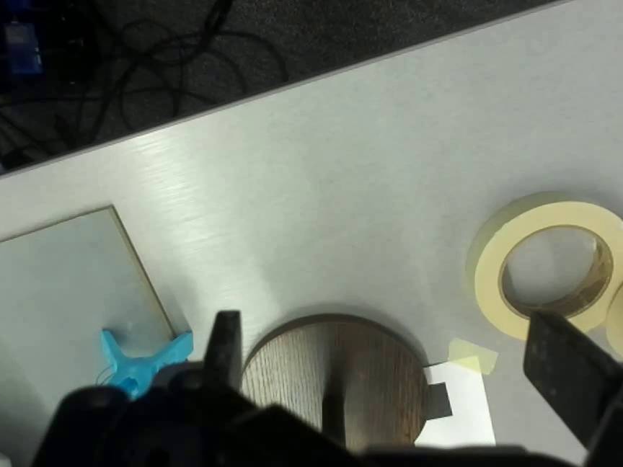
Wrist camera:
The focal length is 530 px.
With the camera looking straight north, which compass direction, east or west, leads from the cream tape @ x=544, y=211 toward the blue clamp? West.
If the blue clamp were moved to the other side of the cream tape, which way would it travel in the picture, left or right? Right.
